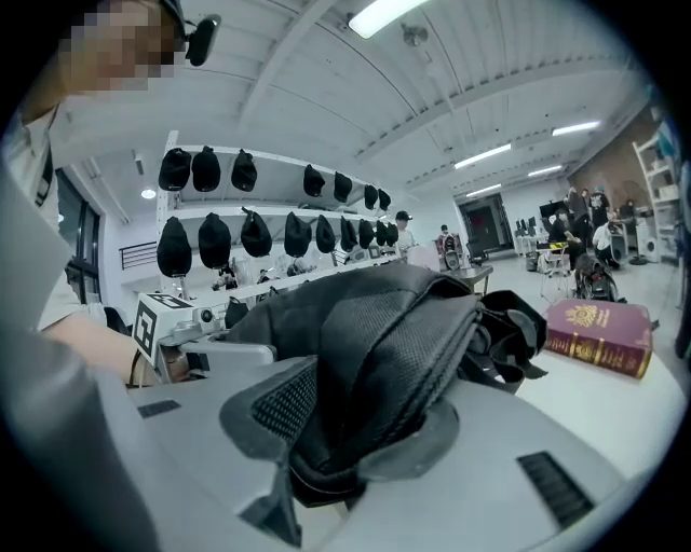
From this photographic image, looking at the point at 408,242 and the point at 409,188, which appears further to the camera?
the point at 409,188

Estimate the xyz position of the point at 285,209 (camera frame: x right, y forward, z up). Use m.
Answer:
(-0.352, 0.912, 0.411)

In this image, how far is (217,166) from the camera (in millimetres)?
596

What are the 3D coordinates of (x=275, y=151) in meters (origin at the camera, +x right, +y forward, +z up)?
(-0.968, 1.880, 1.802)

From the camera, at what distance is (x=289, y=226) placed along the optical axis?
86.9 cm

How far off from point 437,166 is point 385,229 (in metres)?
3.140

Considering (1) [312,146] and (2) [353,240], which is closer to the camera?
(2) [353,240]

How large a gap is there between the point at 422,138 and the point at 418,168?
107.3 cm

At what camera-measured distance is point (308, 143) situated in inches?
75.60

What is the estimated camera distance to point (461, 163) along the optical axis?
2.300m

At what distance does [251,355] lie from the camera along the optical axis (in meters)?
0.123

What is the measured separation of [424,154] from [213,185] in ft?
11.780

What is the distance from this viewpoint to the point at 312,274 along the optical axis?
39.43 inches

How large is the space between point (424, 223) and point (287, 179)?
4.487 m

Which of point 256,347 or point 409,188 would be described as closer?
point 256,347

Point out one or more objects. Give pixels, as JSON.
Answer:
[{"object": "padded mesh strap", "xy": [400, 357]}]

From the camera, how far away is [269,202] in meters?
1.415

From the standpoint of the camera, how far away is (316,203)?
1.416 metres
